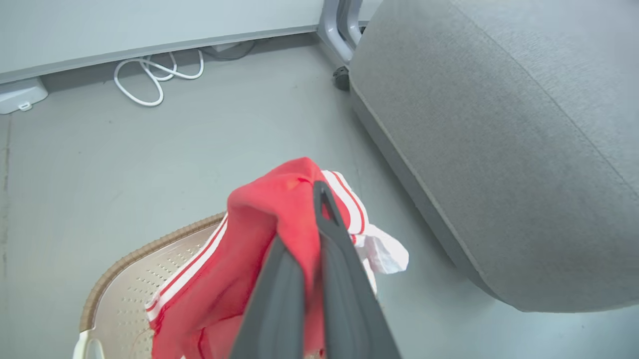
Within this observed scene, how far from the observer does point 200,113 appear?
0.553 m

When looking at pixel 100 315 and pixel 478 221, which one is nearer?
pixel 100 315

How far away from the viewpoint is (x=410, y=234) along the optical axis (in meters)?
0.526

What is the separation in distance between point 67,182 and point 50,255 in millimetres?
131

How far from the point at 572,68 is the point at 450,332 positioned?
1.522 ft

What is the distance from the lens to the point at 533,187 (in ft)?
0.931

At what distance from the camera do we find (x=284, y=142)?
22.35 inches

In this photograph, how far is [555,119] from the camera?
10.40 inches

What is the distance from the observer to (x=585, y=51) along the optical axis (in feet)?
0.954

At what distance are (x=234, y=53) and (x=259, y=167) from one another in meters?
0.356

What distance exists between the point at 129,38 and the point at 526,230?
75.5cm

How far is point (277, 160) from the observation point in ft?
1.772

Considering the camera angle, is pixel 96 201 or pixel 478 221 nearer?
pixel 478 221

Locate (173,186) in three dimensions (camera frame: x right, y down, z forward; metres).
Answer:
(-0.281, 0.027, 0.464)

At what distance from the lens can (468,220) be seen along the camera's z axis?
371 millimetres

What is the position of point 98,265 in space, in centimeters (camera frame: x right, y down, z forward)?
(-35.8, 15.2, 37.8)

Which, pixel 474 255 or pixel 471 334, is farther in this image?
pixel 471 334
